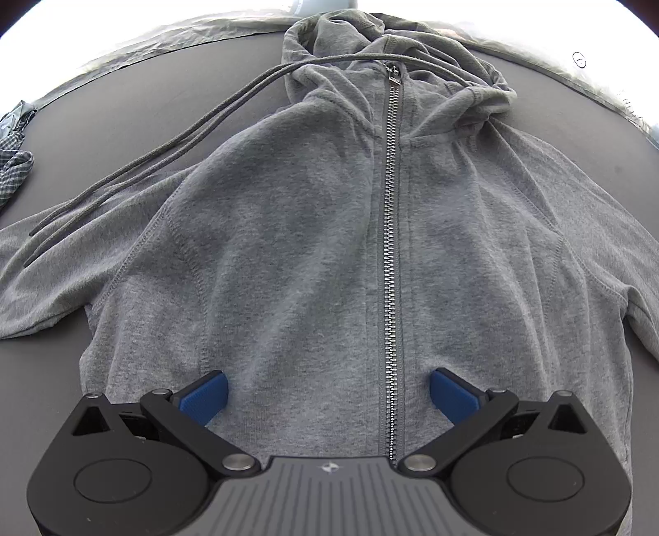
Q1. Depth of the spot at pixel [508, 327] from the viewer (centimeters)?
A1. 12.4 centimeters

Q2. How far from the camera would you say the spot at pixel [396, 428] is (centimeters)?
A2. 12.4 centimeters

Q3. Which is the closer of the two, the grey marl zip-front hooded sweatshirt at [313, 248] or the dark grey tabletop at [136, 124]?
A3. The grey marl zip-front hooded sweatshirt

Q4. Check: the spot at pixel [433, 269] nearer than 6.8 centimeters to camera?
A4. Nope

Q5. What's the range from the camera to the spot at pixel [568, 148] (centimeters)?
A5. 19.4 centimeters

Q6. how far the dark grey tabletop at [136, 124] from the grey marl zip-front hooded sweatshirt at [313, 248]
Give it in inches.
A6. 9.8 inches

